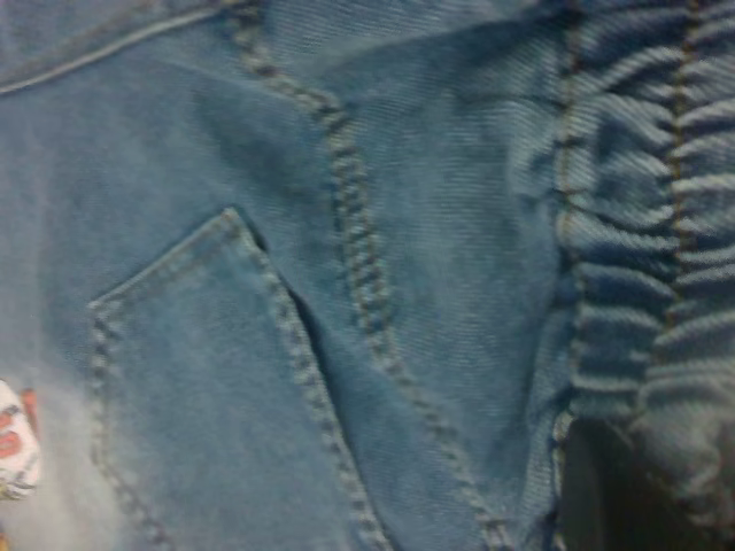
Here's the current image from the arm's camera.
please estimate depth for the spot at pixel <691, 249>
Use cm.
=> Maybe 11.5cm.
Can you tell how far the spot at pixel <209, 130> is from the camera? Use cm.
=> Its depth is about 18.8cm.
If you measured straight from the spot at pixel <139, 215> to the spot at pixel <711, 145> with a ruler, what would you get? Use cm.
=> Somewhere around 17.0cm.
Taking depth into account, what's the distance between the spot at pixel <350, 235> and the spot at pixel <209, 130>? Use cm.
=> My estimate is 5.2cm.
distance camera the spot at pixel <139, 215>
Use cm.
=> 22.6cm from the camera.
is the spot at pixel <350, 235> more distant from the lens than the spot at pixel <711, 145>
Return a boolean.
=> true
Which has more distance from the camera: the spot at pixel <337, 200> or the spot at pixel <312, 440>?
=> Farther: the spot at pixel <312, 440>
